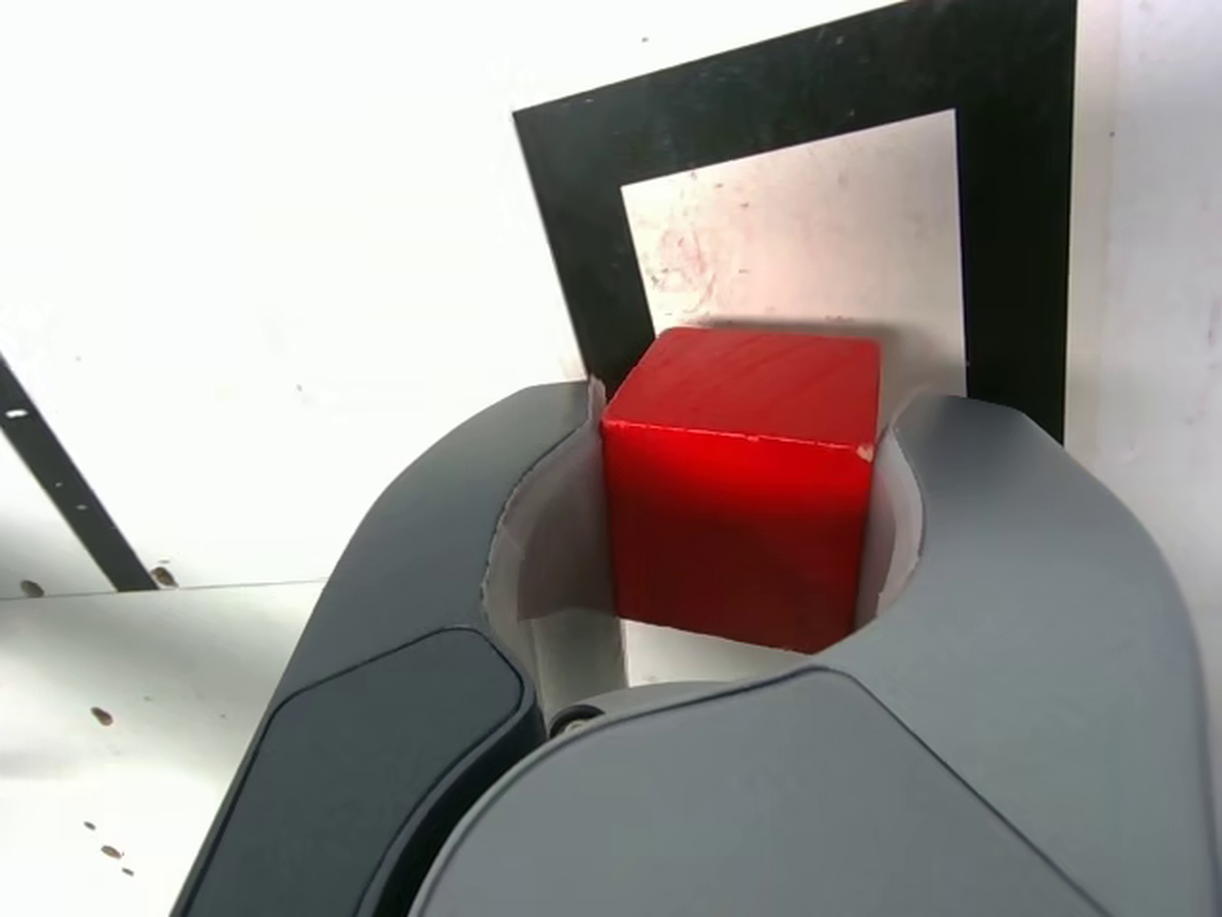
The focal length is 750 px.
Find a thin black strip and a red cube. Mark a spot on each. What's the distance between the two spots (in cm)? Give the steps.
Thin black strip: pixel (44, 444), depth ≈ 22.6 cm
Red cube: pixel (736, 430), depth ≈ 10.5 cm
Gap in the image plane ≈ 19.0 cm
Depth gap = 22.6 - 10.5 = 12.1 cm
Total distance = √(gap in the image plane² + depth gap²) = √(19.0² + 12.1²) = 22.5 cm
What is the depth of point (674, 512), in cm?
11.2
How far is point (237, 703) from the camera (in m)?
0.273
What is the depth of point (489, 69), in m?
0.143
